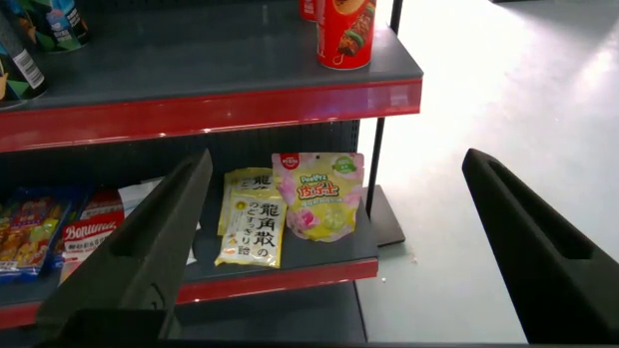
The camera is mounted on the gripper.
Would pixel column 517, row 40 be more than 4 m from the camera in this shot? Nope
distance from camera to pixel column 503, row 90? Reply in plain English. The camera is separated from pixel column 503, row 90 by 2.00 m.
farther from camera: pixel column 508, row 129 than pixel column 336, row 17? Yep
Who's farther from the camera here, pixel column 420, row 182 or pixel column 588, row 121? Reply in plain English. Between pixel column 420, row 182 and pixel column 588, row 121, the greater distance from the camera belongs to pixel column 588, row 121.
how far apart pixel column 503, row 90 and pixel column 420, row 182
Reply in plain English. Pixel column 420, row 182 lies at a distance from pixel column 503, row 90 of about 1.00 m.
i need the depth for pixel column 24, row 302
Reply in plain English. In this image, the depth of pixel column 24, row 302 is roughly 0.64 m.
